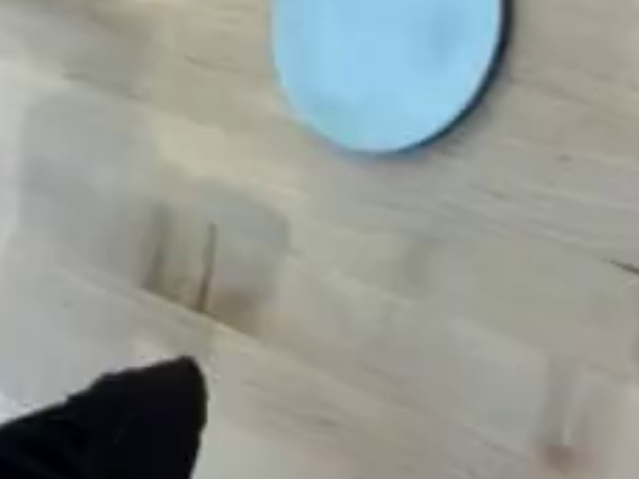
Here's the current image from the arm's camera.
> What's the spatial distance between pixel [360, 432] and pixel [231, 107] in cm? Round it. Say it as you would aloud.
Seventeen centimetres
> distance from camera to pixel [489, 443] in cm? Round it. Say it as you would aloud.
Forty-three centimetres
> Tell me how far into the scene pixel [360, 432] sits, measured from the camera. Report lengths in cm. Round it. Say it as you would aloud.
Forty-seven centimetres
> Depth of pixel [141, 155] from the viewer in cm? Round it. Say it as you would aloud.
Fifty-four centimetres
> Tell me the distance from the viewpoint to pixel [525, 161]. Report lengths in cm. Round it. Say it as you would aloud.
Forty-two centimetres
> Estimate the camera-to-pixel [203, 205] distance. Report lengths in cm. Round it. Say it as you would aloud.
Fifty-two centimetres
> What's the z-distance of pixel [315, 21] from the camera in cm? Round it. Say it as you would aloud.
Forty-seven centimetres
